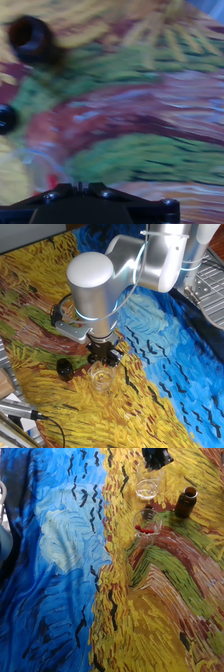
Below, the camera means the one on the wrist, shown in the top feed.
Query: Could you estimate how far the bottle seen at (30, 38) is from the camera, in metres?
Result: 0.319 m
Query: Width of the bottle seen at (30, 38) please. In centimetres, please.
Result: 5.1 cm
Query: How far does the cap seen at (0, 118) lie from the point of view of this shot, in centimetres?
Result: 40.8 cm
